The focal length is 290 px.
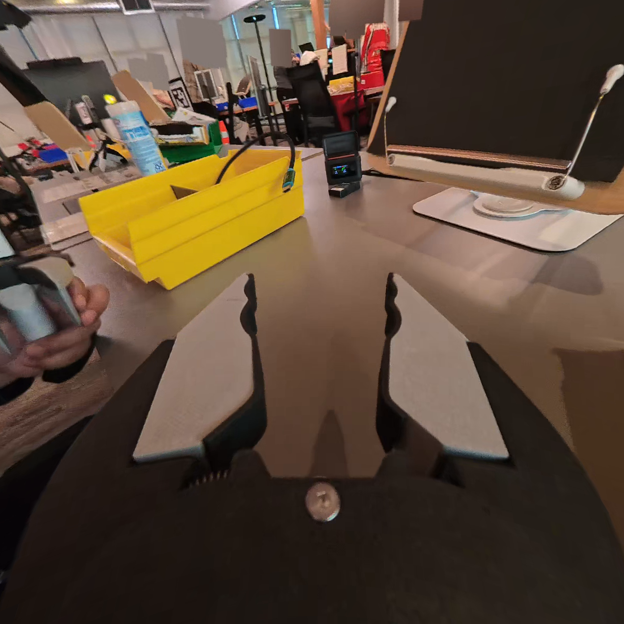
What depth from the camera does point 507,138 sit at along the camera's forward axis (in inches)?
10.82

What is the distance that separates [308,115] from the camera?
2.611 meters

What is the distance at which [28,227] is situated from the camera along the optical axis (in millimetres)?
3413

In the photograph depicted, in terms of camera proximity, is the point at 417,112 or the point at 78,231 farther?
the point at 78,231

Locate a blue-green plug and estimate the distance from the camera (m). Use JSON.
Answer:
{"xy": [288, 178], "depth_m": 0.407}

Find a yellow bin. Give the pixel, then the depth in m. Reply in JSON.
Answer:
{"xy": [200, 225], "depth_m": 0.378}

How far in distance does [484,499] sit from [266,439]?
0.175 m

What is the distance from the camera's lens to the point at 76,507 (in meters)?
0.055

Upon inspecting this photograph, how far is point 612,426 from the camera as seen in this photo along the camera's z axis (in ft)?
0.570

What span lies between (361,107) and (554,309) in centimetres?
280.3

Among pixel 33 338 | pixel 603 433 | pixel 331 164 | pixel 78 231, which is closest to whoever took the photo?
pixel 603 433

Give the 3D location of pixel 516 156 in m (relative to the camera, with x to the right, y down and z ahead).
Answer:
(0.198, -0.152, 0.270)

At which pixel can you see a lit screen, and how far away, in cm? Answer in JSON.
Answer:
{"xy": [342, 169], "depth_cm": 60.1}

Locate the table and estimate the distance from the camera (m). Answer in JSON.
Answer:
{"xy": [331, 255], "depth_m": 0.391}

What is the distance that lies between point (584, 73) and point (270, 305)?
352 millimetres

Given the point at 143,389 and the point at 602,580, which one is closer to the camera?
the point at 602,580

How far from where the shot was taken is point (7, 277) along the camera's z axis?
26.7 cm

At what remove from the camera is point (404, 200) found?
0.495 metres

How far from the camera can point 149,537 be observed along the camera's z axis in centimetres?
4.8

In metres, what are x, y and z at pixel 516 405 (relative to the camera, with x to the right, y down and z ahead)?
(0.050, 0.022, 0.071)

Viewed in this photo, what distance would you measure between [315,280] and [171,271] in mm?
187
